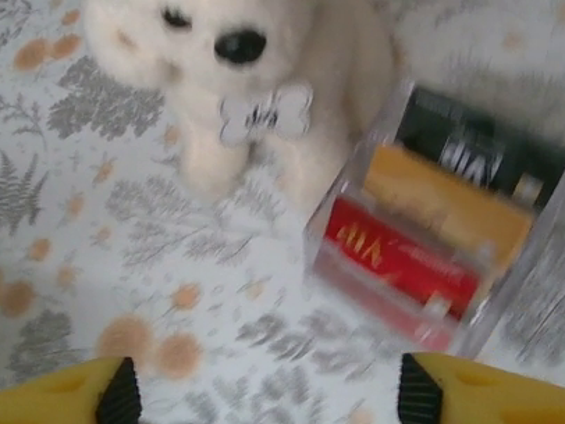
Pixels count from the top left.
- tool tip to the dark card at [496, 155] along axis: 7.3 inches
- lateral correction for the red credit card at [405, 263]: right: 3.0 inches
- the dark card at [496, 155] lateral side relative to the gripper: right
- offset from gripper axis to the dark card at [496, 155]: right: 4.7 inches; down: 1.5 inches
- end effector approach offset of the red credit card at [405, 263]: 6.6 inches
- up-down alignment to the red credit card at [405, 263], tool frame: down: 3.6 inches
